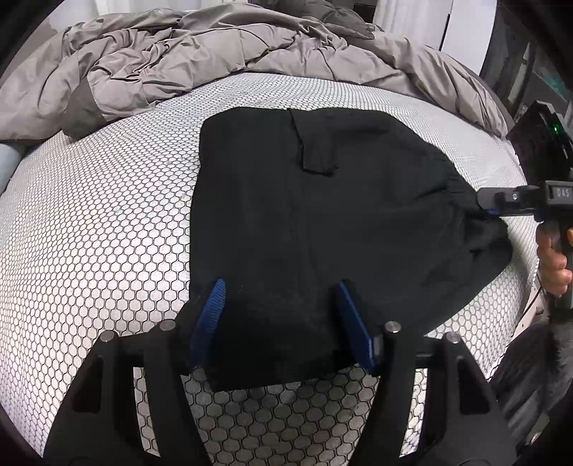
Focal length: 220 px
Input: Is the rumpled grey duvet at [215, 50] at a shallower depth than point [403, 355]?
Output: Nope.
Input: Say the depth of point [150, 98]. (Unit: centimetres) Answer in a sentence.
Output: The camera is 36.8 cm from point [150, 98].
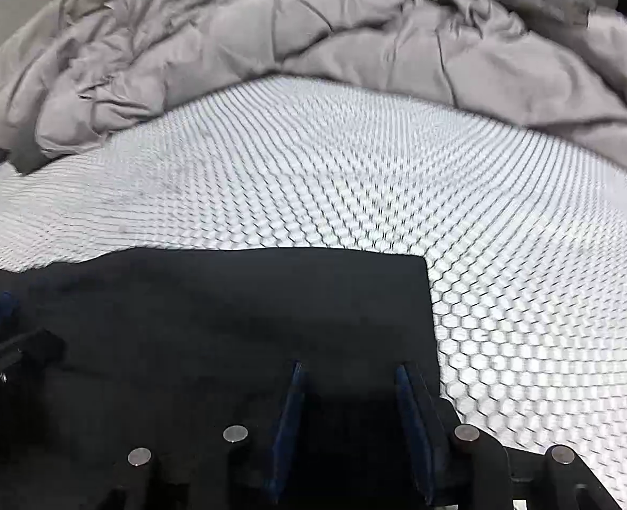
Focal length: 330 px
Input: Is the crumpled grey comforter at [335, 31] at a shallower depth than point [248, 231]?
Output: Nope.
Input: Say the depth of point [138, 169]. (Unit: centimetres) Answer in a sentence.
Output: The camera is 30.0 cm from point [138, 169].
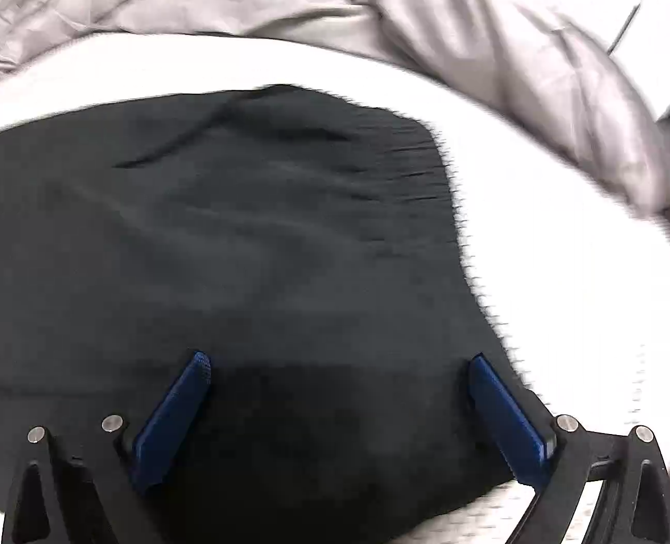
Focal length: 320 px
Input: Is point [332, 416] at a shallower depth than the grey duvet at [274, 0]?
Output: Yep.
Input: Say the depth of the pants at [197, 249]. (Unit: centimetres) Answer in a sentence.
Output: The camera is 14.0 cm from the pants at [197, 249].
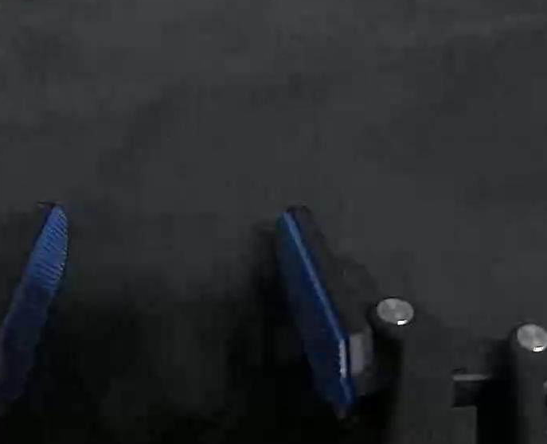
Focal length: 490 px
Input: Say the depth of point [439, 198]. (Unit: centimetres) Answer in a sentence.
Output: The camera is 16.7 cm from point [439, 198].
